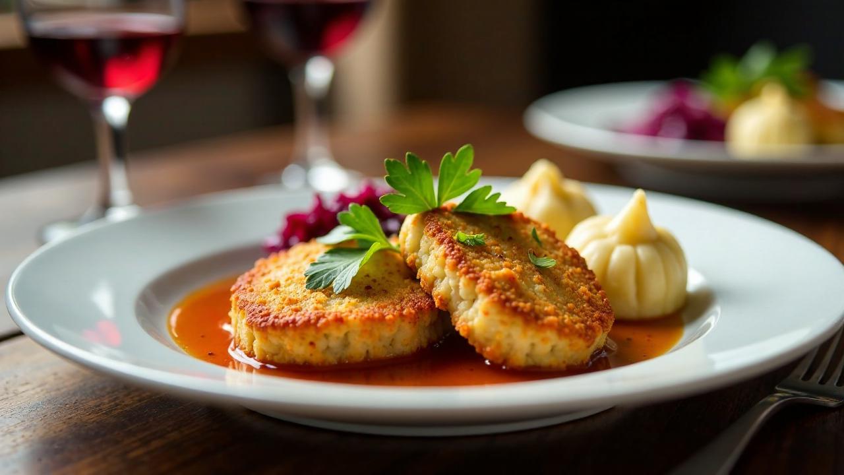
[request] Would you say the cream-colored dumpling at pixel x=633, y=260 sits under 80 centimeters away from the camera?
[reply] yes
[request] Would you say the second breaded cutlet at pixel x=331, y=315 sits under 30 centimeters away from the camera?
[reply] no
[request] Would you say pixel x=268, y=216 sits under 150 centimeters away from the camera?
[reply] yes
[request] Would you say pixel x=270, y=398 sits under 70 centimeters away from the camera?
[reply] yes
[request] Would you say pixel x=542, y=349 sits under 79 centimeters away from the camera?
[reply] yes
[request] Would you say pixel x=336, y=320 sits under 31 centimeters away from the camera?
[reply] no
